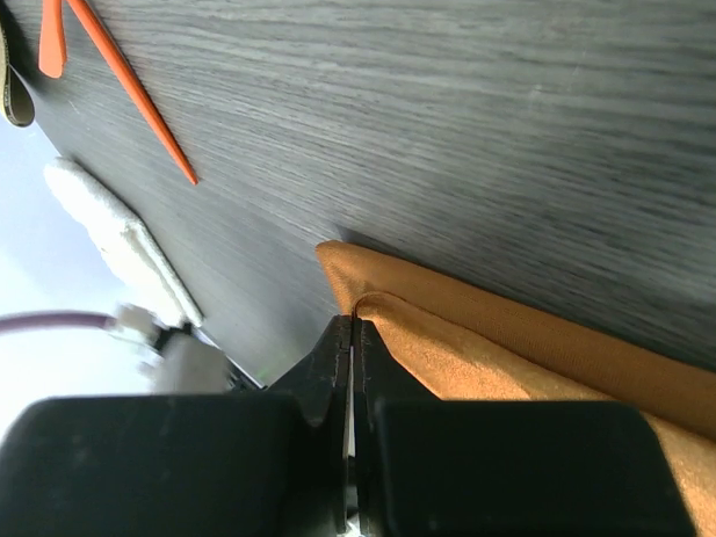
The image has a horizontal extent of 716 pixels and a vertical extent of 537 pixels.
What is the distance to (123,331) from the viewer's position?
9.17 inches

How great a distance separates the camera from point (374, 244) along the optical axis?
14.8cm

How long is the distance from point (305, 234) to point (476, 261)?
0.276 feet

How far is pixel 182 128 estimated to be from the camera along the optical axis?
0.666 ft

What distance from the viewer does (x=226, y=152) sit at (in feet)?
0.607

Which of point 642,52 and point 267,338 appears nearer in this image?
point 642,52

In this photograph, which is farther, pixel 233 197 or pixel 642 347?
pixel 233 197

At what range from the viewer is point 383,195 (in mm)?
127

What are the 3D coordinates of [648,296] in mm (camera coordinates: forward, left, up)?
(86, -55, -5)

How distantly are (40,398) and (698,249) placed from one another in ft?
2.894

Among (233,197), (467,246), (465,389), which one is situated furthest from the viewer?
(233,197)

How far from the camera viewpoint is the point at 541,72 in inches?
2.89

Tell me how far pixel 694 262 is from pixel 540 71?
0.135 ft

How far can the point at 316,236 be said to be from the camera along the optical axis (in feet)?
0.573

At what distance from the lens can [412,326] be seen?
14.2cm

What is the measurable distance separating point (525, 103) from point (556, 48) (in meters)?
0.011

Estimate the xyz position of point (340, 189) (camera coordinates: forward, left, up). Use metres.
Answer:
(0.141, 0.005, 0.024)

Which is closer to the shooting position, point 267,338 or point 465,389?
point 465,389

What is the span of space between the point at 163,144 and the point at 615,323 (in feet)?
0.740

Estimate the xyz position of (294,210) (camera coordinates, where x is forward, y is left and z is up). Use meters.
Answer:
(0.175, 0.024, 0.022)

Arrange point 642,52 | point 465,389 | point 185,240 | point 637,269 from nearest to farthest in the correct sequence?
point 642,52 < point 637,269 < point 465,389 < point 185,240

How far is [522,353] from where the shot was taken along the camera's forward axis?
11.7 centimetres
